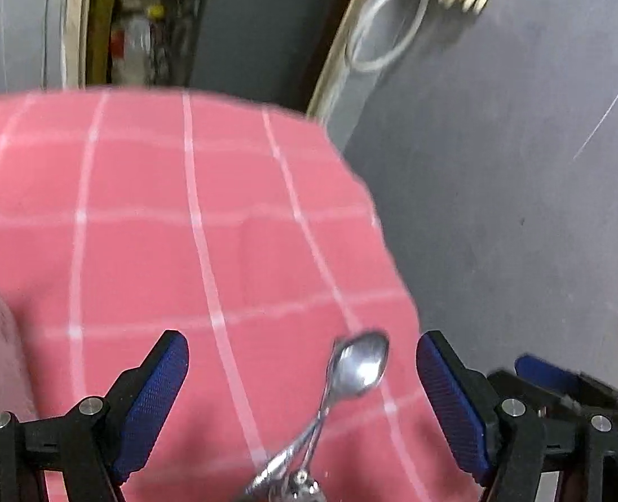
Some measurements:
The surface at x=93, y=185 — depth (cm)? ~25.9 cm
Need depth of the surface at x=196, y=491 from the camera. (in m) ~0.163 m
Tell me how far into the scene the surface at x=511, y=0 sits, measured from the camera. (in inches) ~18.7 in
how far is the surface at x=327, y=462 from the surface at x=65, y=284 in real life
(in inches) ~8.9 in
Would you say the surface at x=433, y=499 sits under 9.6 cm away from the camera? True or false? false
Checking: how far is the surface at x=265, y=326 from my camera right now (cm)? ~25.3 cm
